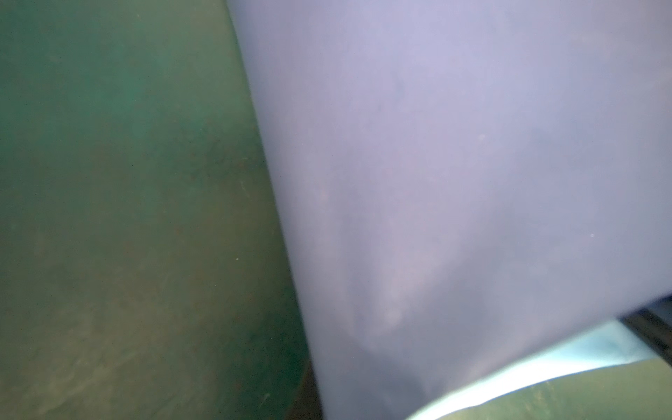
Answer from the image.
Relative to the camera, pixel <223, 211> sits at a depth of 0.108 m.
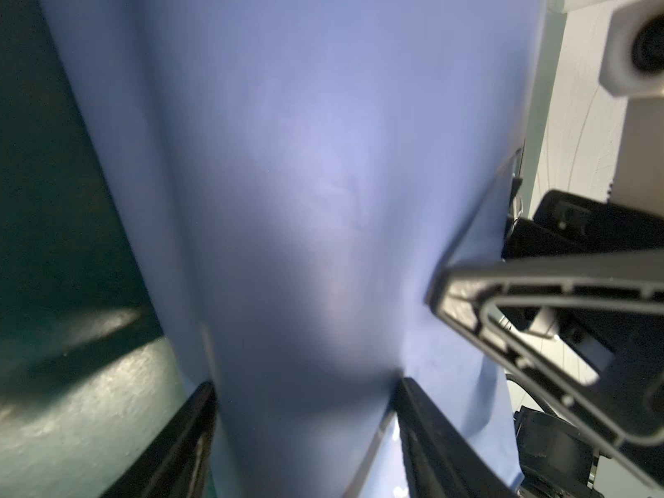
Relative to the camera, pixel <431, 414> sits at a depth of 0.079 m.
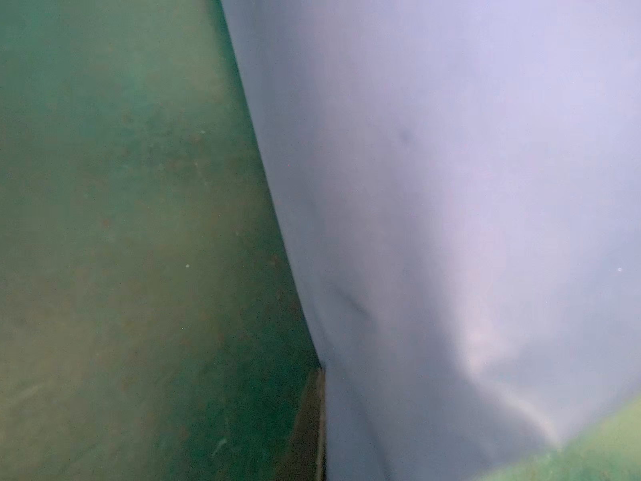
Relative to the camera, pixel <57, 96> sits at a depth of 0.084 m.
